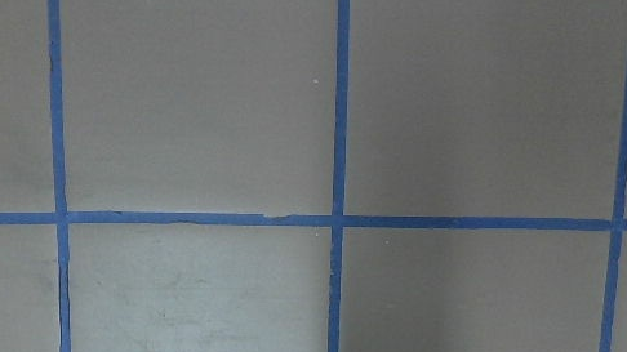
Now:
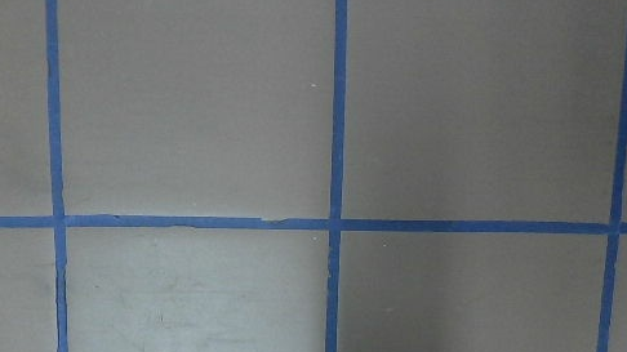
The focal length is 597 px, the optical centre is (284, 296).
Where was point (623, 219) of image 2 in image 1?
[626, 216]
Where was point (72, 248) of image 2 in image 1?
[75, 244]
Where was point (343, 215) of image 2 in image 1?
[346, 212]
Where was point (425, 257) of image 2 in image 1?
[427, 254]
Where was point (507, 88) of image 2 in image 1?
[510, 84]
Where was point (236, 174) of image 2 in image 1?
[239, 171]
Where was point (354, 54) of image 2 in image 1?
[356, 51]
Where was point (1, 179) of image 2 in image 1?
[4, 176]
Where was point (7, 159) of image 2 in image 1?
[9, 155]
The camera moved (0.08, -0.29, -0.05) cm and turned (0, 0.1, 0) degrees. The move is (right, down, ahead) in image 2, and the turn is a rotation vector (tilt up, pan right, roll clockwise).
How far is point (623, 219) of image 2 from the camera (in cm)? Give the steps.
Match in image 1: (626, 216)
Lens distortion: small
Without the rotation = (626, 216) rotated by (0, -0.1, 0) degrees = (625, 216)
Parallax in y = 216 - 219 = -3 px, too small to triangulate
Estimated depth ≈ 51.1 cm
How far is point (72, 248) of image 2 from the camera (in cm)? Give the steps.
Match in image 1: (75, 244)
Lens distortion: small
Without the rotation = (75, 244) rotated by (0, -0.1, 0) degrees = (74, 244)
Parallax in y = 244 - 248 = -4 px, too small to triangulate
Estimated depth ≈ 51.2 cm
